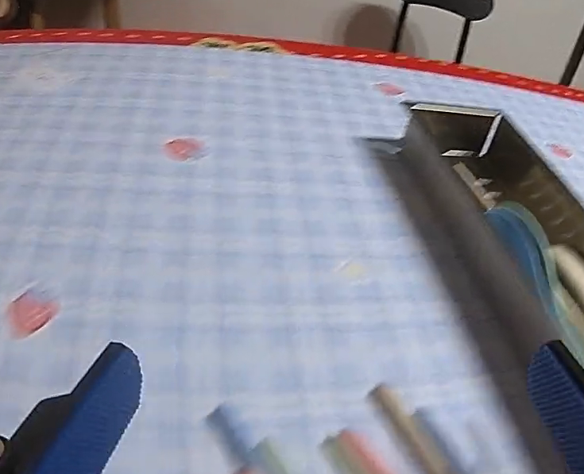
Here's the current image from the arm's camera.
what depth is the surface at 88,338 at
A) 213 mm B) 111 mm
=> A) 213 mm
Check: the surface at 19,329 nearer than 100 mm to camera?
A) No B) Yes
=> A) No
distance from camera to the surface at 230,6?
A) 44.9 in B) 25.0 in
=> A) 44.9 in
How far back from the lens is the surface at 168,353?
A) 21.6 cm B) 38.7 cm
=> A) 21.6 cm
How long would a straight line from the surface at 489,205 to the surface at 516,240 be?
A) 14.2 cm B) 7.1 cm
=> B) 7.1 cm
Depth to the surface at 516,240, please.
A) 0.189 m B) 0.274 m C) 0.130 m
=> B) 0.274 m
